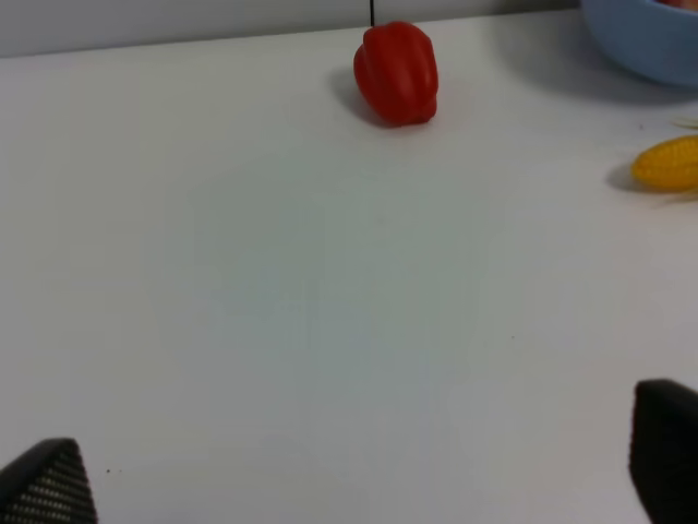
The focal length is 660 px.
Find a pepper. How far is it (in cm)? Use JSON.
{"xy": [396, 73], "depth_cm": 53.2}
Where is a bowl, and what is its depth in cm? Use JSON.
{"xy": [648, 35], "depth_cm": 50.3}
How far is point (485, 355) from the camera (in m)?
0.406
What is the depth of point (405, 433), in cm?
37.5
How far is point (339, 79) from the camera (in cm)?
61.7
